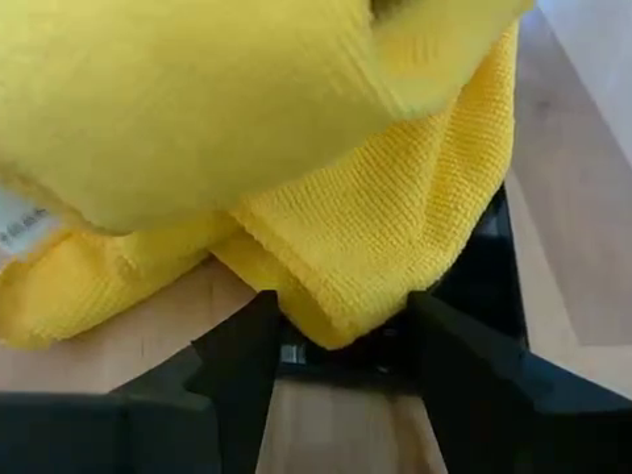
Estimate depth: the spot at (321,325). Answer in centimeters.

roughly 10.8 centimeters

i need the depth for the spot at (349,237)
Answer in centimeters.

roughly 10.3 centimeters

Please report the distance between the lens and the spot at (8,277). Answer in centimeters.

roughly 11.7 centimeters

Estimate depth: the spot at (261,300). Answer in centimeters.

roughly 9.6 centimeters

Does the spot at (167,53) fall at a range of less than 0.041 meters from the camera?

no

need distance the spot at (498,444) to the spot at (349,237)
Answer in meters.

roughly 0.054 meters

